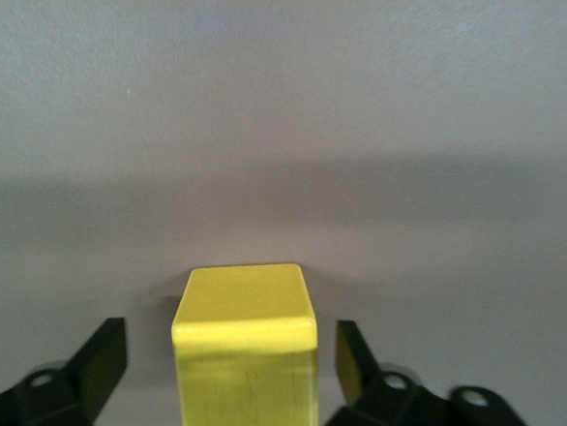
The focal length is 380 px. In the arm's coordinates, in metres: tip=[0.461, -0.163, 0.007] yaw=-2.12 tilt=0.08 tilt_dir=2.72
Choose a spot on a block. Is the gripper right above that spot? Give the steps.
Block: pixel (246, 335)
Where the gripper would land: (235, 331)
Gap right in the image ~ 0.005 m
Gap up in the image ~ 0.016 m
Image right, in the arm's axes = (cos(yaw), sin(yaw)) = (cos(-2.12), sin(-2.12)) = (-0.522, -0.853)
Image up, in the arm's axes = (-sin(yaw), cos(yaw)) = (0.853, -0.522)
Move = gap right * image right + gap up * image up = 0.005 * (-0.522, -0.853) + 0.016 * (0.853, -0.522) = (0.011, -0.013) m
New position = tip + move = (0.461, -0.163) + (0.011, -0.013) = (0.472, -0.176) m
Distance to move = sqrt(0.011**2 + (-0.013)**2) = 0.017 m
Lined up (within 0.02 m)? 0.017 < 0.02, so yes
